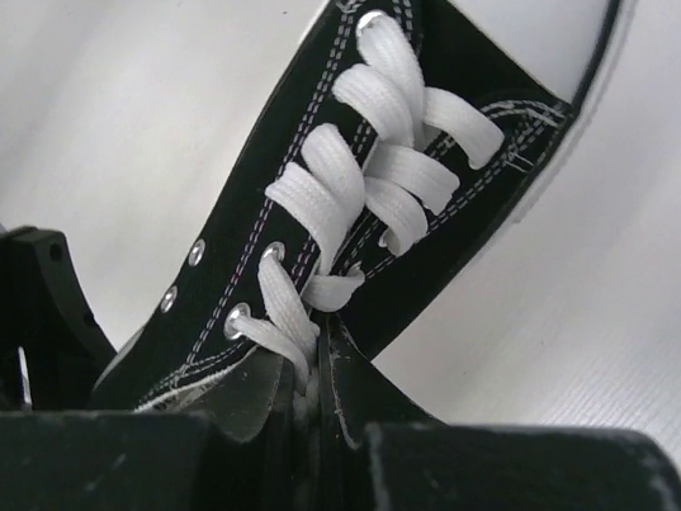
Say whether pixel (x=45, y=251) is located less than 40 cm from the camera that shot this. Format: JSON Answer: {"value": true}
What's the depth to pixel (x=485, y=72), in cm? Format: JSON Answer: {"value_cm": 12.9}
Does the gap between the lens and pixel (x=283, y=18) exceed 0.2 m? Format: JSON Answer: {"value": true}
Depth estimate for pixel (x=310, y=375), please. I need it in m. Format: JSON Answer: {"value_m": 0.101}
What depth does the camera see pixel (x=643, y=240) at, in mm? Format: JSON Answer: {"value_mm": 293}
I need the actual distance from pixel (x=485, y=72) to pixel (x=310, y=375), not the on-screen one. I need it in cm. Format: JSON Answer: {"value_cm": 8.9}
